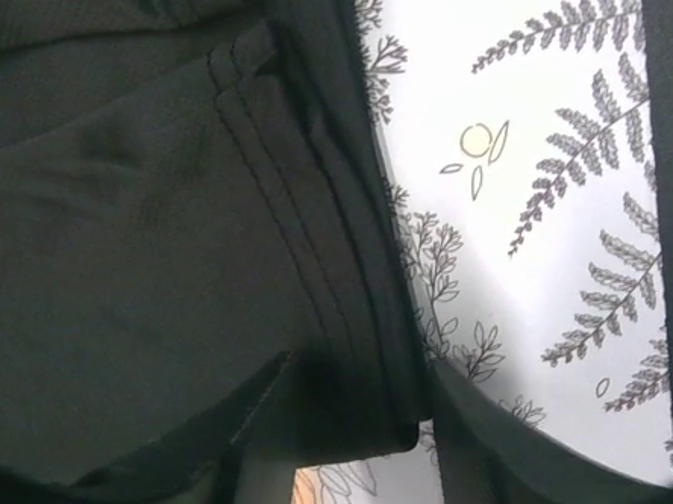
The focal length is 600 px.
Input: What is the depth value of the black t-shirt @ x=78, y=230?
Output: 164 millimetres.
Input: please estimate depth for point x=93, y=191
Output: 161 millimetres.
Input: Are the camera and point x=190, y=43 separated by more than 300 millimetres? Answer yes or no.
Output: No.
